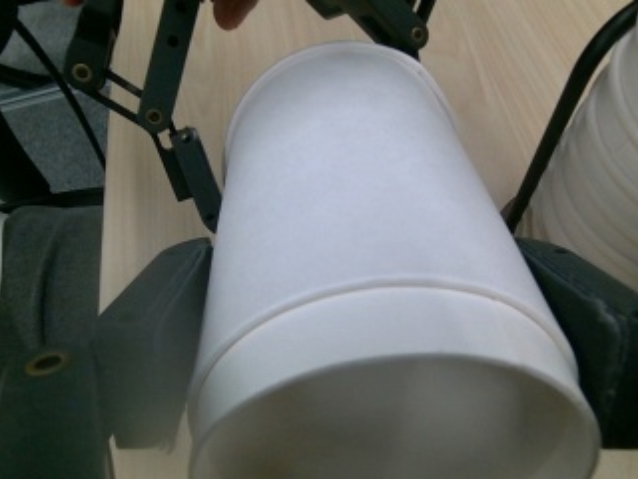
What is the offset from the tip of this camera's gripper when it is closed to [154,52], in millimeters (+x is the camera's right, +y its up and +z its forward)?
(-57, 61, 13)

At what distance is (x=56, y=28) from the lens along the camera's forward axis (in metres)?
1.370

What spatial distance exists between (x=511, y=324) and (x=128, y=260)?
23.9 cm

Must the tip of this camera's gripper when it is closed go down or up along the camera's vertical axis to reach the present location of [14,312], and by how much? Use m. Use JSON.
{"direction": "down", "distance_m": 0.046}

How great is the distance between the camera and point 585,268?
0.079 metres

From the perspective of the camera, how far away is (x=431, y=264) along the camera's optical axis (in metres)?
0.063

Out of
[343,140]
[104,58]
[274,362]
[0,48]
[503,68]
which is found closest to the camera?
[274,362]

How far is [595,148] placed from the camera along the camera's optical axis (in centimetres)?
13.9

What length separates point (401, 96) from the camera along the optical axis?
0.313 ft

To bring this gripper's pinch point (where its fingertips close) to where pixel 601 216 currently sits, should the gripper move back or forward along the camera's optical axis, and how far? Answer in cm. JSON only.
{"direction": "forward", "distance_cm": 3.1}

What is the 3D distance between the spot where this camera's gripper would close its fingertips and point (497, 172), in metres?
0.186

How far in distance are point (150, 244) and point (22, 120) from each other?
3.960 ft

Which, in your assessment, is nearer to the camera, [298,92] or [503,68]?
[298,92]

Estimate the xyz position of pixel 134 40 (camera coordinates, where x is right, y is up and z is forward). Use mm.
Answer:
(-151, 163, 353)

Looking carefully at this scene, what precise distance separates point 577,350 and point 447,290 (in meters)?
0.030

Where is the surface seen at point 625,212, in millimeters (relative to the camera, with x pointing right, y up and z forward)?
(95, 8, 134)

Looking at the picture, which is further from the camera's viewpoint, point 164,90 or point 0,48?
point 0,48

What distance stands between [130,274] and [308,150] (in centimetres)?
20.3

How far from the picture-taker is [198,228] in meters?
0.262

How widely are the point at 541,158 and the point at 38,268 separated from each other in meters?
0.339

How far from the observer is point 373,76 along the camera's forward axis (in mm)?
99

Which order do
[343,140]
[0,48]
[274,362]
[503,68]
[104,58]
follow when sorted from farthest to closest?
[0,48]
[503,68]
[104,58]
[343,140]
[274,362]

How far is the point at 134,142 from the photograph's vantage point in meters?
0.300

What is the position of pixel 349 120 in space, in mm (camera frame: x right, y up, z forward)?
(6, 24, 86)

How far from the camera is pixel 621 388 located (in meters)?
0.066

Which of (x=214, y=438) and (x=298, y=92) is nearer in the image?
(x=214, y=438)

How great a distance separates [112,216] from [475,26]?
0.290m
